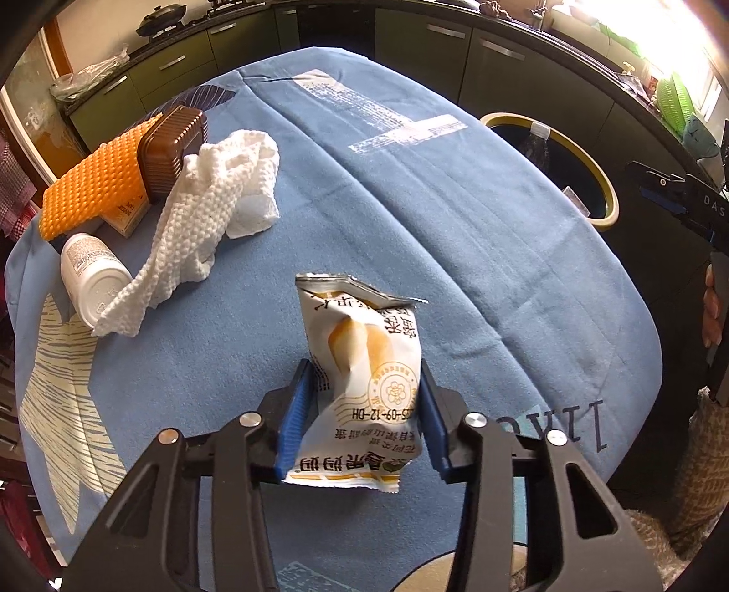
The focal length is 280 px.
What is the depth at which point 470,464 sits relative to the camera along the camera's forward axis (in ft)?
0.206

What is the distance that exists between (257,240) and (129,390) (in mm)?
127

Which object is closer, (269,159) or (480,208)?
(269,159)

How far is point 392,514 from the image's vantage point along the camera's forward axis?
0.099 meters

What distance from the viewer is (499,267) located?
0.496 feet

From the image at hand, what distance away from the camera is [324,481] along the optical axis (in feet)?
0.284

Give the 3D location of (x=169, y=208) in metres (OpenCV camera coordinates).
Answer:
(-0.112, -0.052, 0.129)

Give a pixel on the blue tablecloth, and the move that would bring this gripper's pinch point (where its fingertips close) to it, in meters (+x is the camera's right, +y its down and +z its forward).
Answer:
[456,255], offset (0.055, -0.060, 0.023)

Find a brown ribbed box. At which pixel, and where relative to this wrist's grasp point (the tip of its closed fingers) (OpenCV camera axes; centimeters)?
[173, 150], offset (-12.6, -13.5, 0.7)

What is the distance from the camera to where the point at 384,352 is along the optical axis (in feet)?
0.320

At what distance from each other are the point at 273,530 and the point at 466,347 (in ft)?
0.437

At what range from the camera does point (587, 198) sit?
0.312 m

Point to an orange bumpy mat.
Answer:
(96, 182)

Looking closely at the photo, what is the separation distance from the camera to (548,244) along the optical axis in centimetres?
16.0

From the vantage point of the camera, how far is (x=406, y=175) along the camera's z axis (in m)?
0.182

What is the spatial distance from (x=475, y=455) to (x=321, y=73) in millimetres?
389

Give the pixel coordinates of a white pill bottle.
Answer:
[94,278]

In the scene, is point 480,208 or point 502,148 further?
point 502,148

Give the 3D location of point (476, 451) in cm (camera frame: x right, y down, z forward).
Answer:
(3.2, 4.3, 6.6)

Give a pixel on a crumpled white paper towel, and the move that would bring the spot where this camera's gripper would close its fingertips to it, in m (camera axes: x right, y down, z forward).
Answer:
[205, 218], offset (-0.080, -0.076, -0.007)

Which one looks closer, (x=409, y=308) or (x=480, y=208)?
(x=409, y=308)

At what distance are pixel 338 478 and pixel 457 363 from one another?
7.7cm
